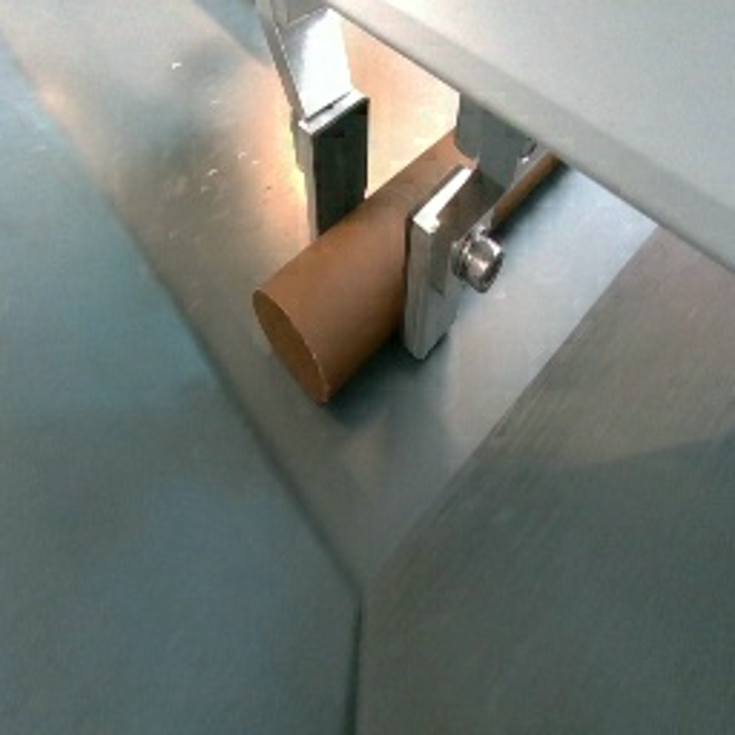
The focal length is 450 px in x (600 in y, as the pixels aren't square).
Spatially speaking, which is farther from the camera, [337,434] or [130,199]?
[130,199]

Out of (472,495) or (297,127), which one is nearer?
(472,495)

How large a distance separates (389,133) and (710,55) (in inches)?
6.01

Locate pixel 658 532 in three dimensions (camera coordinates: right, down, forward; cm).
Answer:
(4.9, 2.0, 7.2)

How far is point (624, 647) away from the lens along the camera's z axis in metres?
0.062

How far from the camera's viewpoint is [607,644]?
0.063m

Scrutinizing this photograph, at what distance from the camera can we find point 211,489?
0.097m

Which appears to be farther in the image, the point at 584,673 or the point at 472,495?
the point at 472,495

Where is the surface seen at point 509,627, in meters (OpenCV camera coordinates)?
(0.025, 0.033, 0.074)

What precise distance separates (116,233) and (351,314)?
8.0 centimetres

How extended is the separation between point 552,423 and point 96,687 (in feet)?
0.326

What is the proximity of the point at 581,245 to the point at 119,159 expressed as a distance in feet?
0.604

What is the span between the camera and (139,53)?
21.4 centimetres

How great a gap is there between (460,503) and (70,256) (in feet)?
0.371

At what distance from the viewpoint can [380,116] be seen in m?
0.199

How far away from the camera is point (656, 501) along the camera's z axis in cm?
7.6

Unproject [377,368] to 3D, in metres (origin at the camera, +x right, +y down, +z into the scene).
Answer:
(0.006, 0.000, 0.142)

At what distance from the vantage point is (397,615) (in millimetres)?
92

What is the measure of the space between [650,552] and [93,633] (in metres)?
0.085

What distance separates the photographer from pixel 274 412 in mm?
134

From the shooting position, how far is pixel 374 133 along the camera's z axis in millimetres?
194

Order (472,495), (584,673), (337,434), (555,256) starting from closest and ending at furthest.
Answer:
(584,673) < (472,495) < (337,434) < (555,256)

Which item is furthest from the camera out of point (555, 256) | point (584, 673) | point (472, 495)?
point (555, 256)
